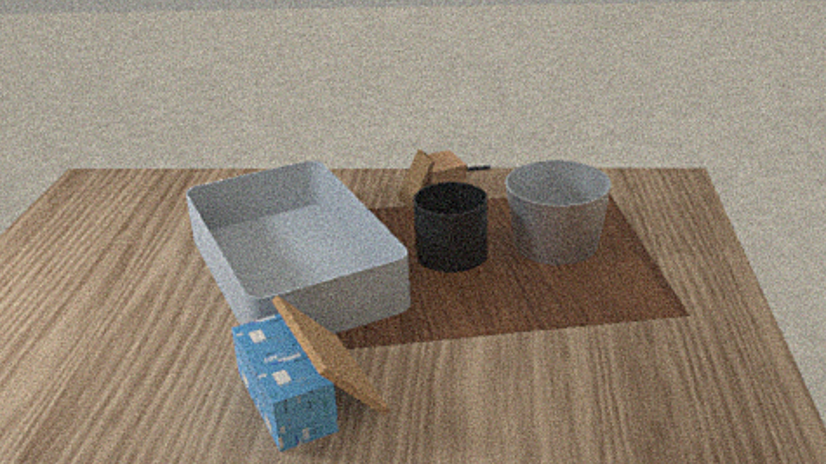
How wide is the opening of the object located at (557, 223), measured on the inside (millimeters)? 124 mm
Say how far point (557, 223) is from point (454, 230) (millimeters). 122 mm
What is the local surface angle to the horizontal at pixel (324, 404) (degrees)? 90°
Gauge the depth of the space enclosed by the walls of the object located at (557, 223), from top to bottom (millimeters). 80 mm
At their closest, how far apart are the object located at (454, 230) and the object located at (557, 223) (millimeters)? 25 mm
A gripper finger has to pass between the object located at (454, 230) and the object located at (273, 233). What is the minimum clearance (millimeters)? 47 mm
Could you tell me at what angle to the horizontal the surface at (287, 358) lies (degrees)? 0°
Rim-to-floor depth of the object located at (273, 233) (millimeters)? 68 mm
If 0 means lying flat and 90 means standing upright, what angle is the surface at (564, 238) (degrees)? 81°
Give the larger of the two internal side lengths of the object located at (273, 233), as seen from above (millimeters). 303 mm
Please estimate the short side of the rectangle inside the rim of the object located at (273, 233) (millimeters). 184 mm
